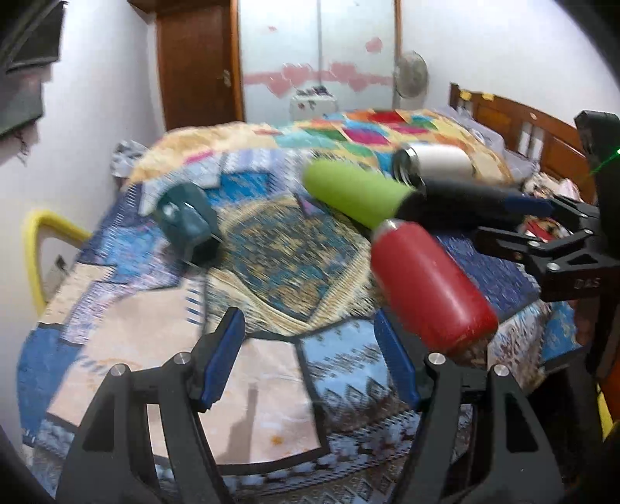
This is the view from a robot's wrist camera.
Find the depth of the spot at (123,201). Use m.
0.511 m.
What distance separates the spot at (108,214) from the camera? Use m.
0.484 m.
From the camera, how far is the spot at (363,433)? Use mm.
113 mm.
